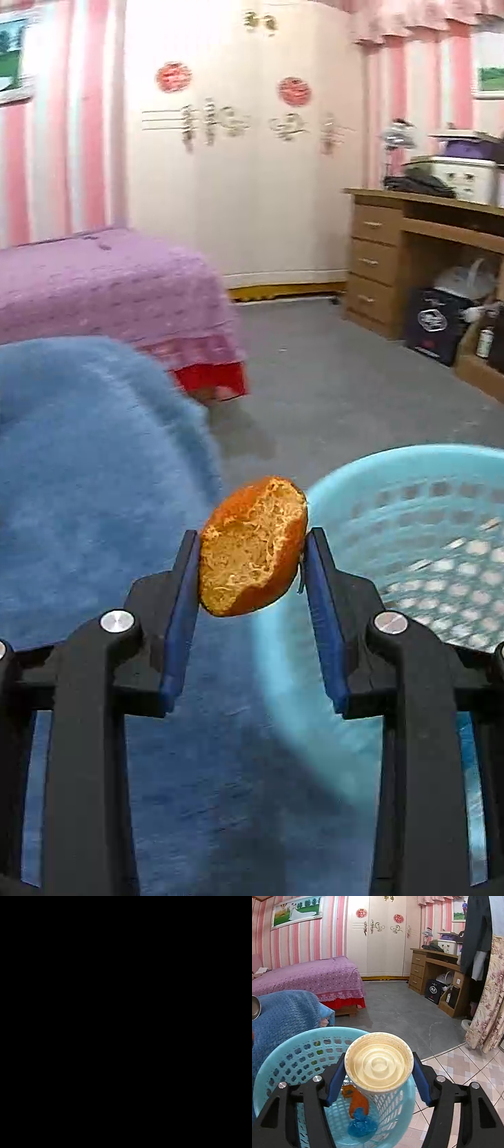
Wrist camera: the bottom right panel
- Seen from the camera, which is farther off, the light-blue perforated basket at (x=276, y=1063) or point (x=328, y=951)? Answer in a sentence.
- Point (x=328, y=951) is deeper.
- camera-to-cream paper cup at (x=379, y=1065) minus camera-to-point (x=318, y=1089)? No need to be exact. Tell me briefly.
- About 0.04m further away.
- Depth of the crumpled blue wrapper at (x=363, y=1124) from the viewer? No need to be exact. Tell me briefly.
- Maybe 0.22m.
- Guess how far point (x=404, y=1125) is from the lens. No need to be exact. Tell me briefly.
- 0.10m from the camera.
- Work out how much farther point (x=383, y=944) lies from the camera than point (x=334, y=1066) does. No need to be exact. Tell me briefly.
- By about 2.03m.
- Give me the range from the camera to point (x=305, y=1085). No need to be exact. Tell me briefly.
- Estimated at 0.06m.
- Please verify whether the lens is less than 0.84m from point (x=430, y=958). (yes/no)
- no
